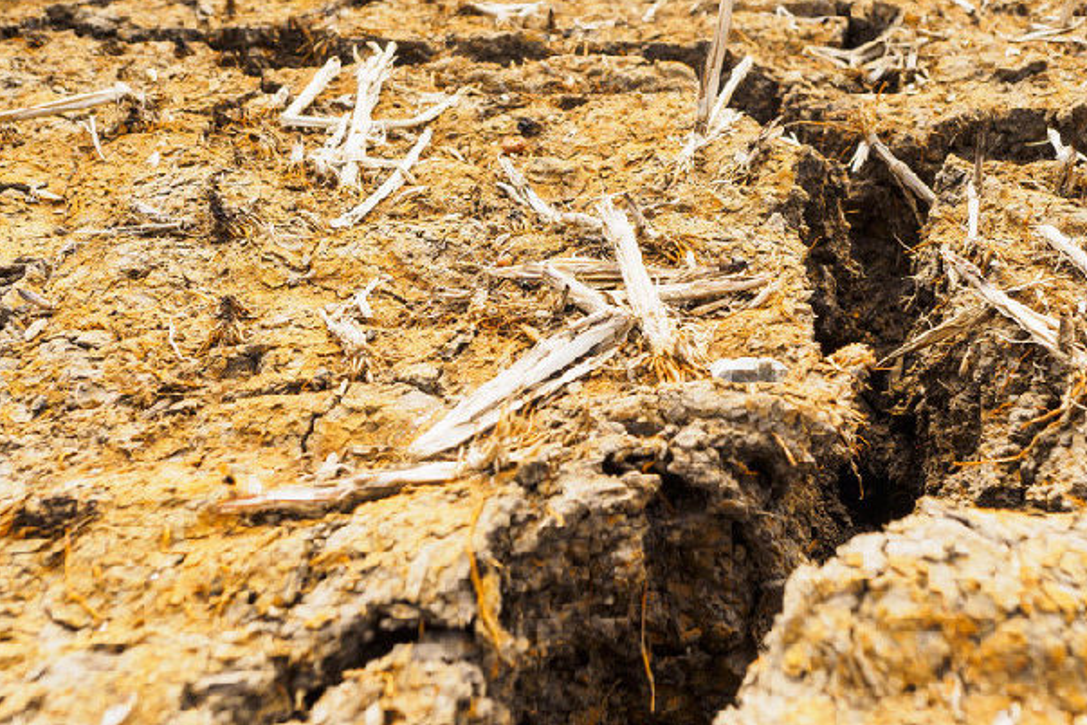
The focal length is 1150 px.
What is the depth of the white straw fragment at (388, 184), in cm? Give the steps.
Edges: (336, 228), (432, 132)
Physical size ~ 7.8 cm
Apparent size = sqrt((432 - 336)**2 + (228 - 132)**2) = 136 px
Distance from the camera = focal length * physical size / apparent size = 1150 * 7.8 / 136 = 66.0 cm
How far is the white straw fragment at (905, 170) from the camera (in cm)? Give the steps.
Edges: (867, 137), (934, 203)
Physical size ~ 5.7 cm
Apparent size = sqrt((934 - 867)**2 + (203 - 137)**2) = 94 px
Distance from the camera = focal length * physical size / apparent size = 1150 * 5.7 / 94 = 69.7 cm
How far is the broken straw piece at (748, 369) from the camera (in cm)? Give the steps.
Edges: (709, 369), (787, 369)
Physical size ~ 3.4 cm
Apparent size = 787 - 709 = 78 px
Distance from the camera = focal length * physical size / apparent size = 1150 * 3.4 / 78 = 50.1 cm
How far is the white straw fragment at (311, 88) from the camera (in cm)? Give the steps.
Edges: (339, 59), (284, 119)
Physical size ~ 5.4 cm
Apparent size = sqrt((339 - 284)**2 + (119 - 59)**2) = 81 px
Distance from the camera = focal length * physical size / apparent size = 1150 * 5.4 / 81 = 76.7 cm
